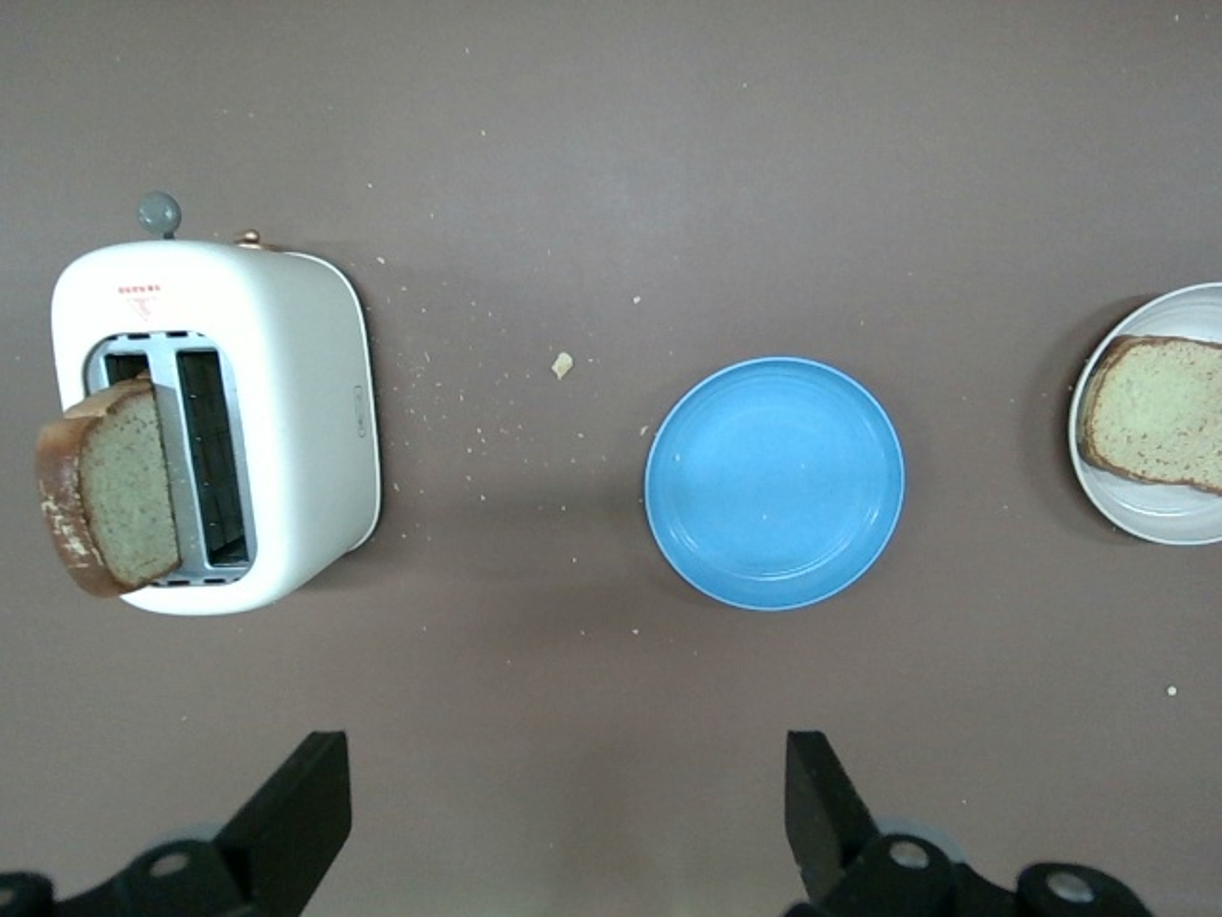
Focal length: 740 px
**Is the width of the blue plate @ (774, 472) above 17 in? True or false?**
false

